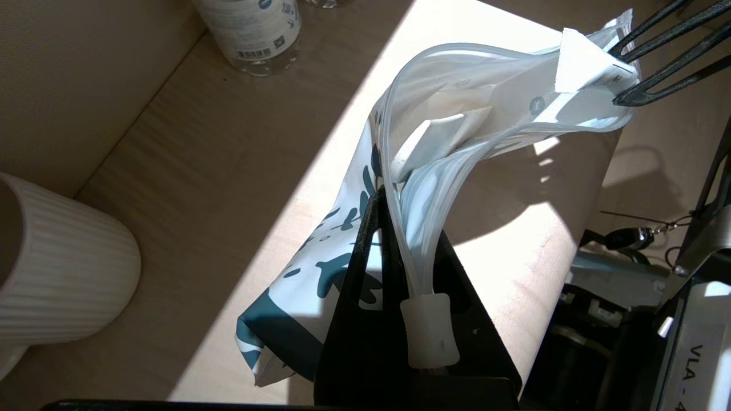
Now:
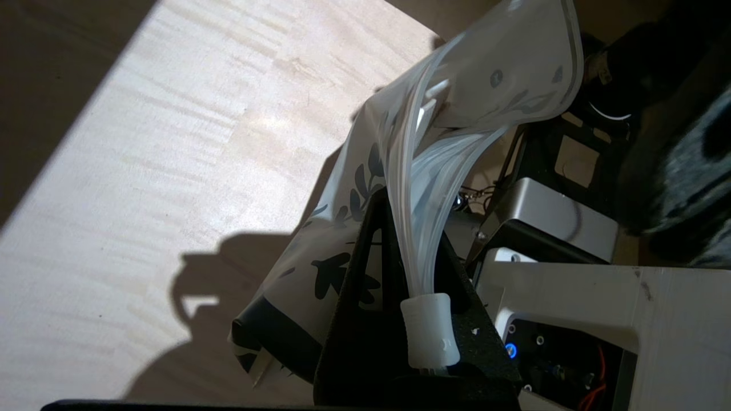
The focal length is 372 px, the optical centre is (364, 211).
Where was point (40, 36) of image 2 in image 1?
[305, 92]
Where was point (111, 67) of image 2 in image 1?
[347, 108]
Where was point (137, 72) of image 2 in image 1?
[364, 110]
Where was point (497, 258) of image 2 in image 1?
[707, 293]
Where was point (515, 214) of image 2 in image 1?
[726, 244]
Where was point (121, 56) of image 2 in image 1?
[354, 99]
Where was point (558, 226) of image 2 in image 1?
out of view
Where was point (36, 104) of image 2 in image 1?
[300, 136]
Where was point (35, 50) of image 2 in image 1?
[302, 101]
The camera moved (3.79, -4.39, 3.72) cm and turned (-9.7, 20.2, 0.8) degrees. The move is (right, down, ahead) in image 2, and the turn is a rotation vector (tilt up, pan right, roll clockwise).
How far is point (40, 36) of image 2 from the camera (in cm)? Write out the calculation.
Same point in image 1: (305, 92)
Lens distortion: small
Corrected for the turn = (305, 92) rotated by (9.7, -20.2, -0.8) degrees = (141, -4)
Shift in x = 141 - 40 = 101 px
Pixels from centre = 141 - 364 = -223 px
Depth = (focal length * move right - pixels from centre * move ahead) / shift = (372 * 3.79 - (-223) * 3.72) / 101 = (1409.88 - (-829.56)) / 101 = 2239.44 / 101 = 22.2 cm
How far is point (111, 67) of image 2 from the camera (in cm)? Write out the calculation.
Same point in image 1: (347, 108)
Lens distortion: small
Corrected for the turn = (347, 108) rotated by (9.7, -20.2, -0.8) degrees = (199, 24)
Shift in x = 199 - 111 = 88 px
Pixels from centre = 199 - 364 = -165 px
Depth = (focal length * move right - pixels from centre * move ahead) / shift = (372 * 3.79 - (-165) * 3.72) / 88 = (1409.88 - (-613.8)) / 88 = 2023.68 / 88 = 23.0 cm
